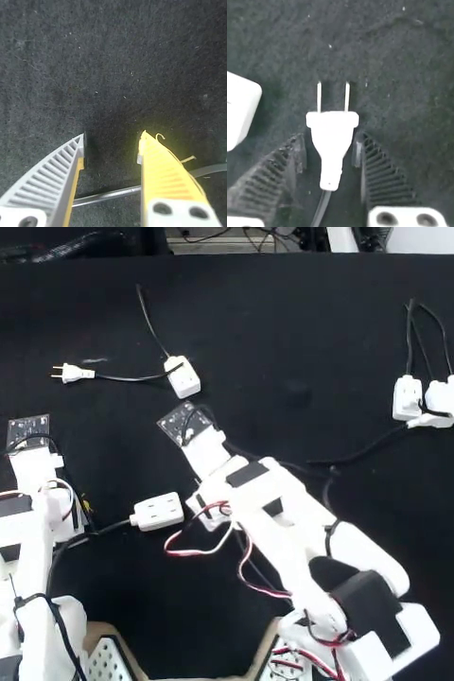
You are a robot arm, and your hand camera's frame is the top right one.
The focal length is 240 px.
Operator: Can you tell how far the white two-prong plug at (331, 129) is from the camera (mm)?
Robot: Somewhere near 112 millimeters.
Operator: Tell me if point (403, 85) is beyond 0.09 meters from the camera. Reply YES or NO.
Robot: YES
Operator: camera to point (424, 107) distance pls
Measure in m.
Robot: It's roughly 0.121 meters from the lens.
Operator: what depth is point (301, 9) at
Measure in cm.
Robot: About 10.7 centimeters.
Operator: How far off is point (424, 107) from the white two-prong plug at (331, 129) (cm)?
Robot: Close to 4.8 centimeters.
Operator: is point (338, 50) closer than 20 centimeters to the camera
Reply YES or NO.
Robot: YES
